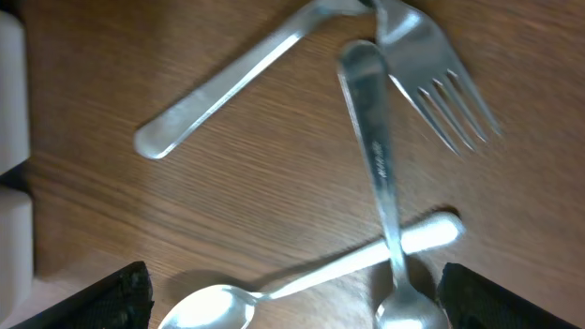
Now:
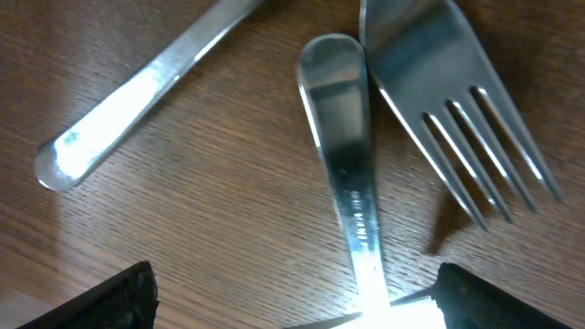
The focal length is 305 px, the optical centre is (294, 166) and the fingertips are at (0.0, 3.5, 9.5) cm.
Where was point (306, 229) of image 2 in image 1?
[341, 176]
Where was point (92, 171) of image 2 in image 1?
[179, 143]
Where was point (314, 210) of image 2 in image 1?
[347, 161]
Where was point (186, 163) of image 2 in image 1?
[253, 132]
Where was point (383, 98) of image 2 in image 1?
[391, 80]
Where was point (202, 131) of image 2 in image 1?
[267, 108]
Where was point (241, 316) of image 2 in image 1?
[288, 251]
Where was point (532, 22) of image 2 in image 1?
[480, 33]
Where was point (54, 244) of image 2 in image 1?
[138, 205]
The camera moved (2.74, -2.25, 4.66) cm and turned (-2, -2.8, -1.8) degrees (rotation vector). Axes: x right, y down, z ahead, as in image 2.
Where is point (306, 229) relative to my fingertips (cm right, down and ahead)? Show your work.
In image 1: (341, 176)
Lens distortion: small
Without the rotation = (341, 176) rotated by (2, 2.8, 1.8) degrees = (356, 167)
Parallax in y = 167 - 229 = -62 px
Pixels from centre = 167 - 166 = 1 px
Depth = (focal length · move down - pixels from centre · move ahead) / parallax = (305 · (-2.25) - 1 · 4.66) / (-62) = (-686.25 - 4.66) / (-62) = -690.91 / (-62) = 11.1 cm
Right of the camera = (x - centre x) · depth / focal length = (306 - 294) · 11.1 / 305 = 0.4 cm
Down from the camera = (y - centre y) · depth / focal length = (229 - 166) · 11.1 / 305 = 2.3 cm
From the fingertips = (right, down, depth) - fingertips = (0.4, 2.3, 11.1) - (0.0, 3.5, 9.5) = (0.4, -1.2, 1.6) cm
If I closed now, would that point be between the fingertips? no
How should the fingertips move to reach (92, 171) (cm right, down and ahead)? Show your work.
In image 1: (179, 143)
Lens distortion: small
Without the rotation = (179, 143) rotated by (2, 2.8, 1.8) degrees = (196, 129)
Parallax in x = 196 - 92 = 104 px
Pixels from centre = 196 - 294 = -98 px
Depth = (focal length · move right - pixels from centre · move ahead) / parallax = (305 · 2.74 - (-98) · 4.66) / 104 = (835.7 - (-456.68)) / 104 = 1292.38 / 104 = 12.4 cm
Right of the camera = (x - centre x) · depth / focal length = (92 - 294) · 12.4 / 305 = -8.2 cm
Down from the camera = (y - centre y) · depth / focal length = (171 - 166) · 12.4 / 305 = 0.2 cm
From the fingertips = (right, down, depth) - fingertips = (-8.2, 0.2, 12.4) - (0.0, 3.5, 9.5) = (-8.2, -3.3, 2.9) cm
If I closed now, would that point be between the fingertips? no
